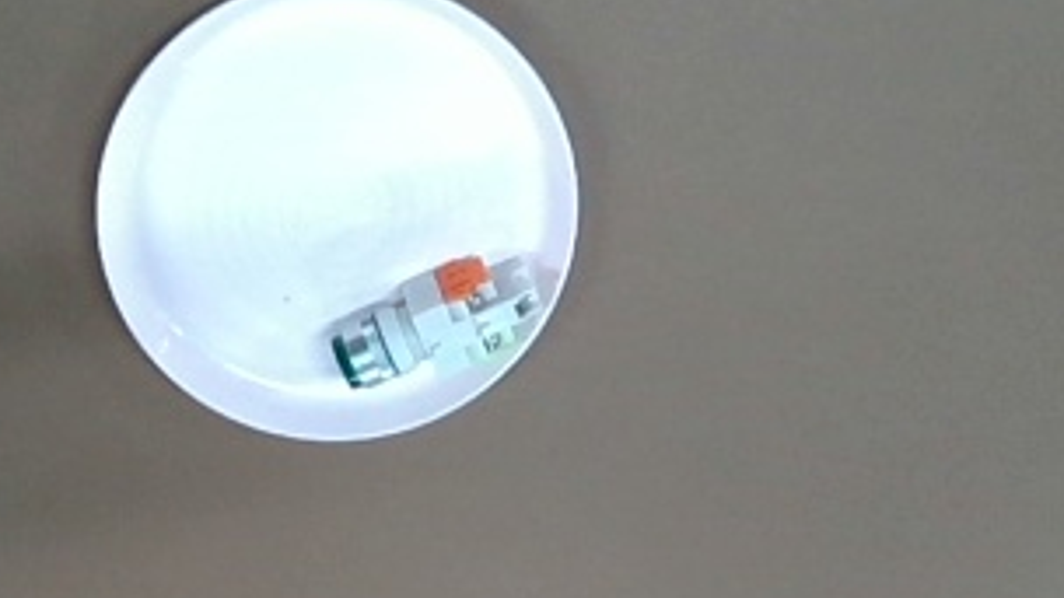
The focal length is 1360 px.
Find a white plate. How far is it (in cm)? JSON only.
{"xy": [334, 134], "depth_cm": 51.7}
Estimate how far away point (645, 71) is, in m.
0.522
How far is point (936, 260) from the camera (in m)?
0.572
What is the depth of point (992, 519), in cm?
64.1
